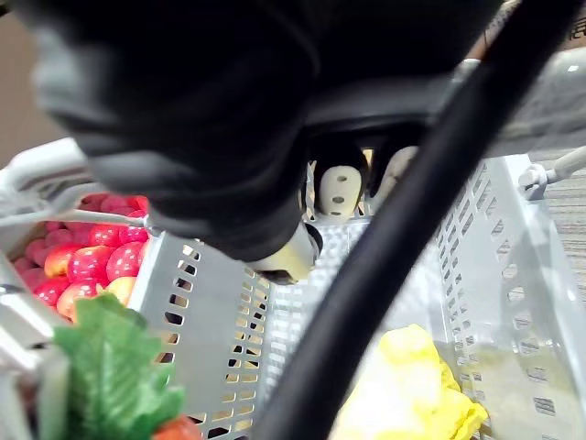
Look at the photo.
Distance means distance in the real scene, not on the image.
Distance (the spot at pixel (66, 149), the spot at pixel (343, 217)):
9.0 cm.
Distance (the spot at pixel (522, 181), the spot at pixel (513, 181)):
0.7 cm.
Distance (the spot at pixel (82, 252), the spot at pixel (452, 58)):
48.0 cm.
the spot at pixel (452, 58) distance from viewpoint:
6.3 cm.
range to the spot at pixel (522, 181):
16.1 cm.
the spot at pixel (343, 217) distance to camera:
10.6 cm.
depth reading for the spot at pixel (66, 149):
7.6 cm.
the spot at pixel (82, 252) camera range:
40.2 cm.
